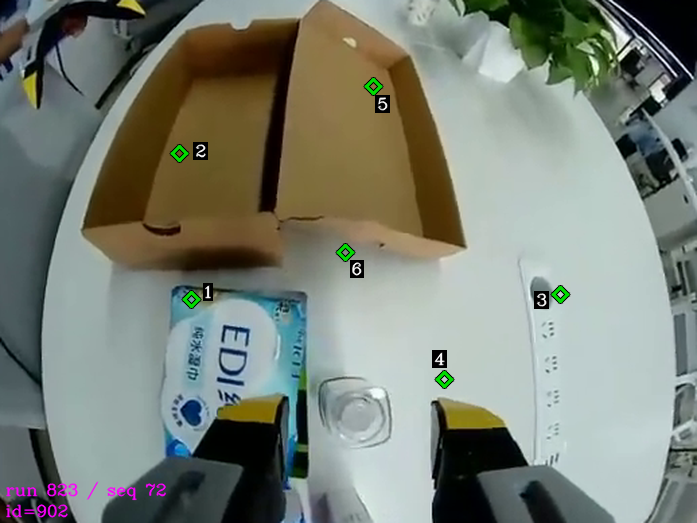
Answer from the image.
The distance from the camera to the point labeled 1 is 0.168 meters.
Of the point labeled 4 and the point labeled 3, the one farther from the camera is the point labeled 3.
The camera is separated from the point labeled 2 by 0.260 meters.
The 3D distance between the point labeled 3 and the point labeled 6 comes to 0.279 meters.
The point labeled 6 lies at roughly 0.258 meters from the camera.
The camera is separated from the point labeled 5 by 0.299 meters.
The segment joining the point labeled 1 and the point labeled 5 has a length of 0.302 meters.
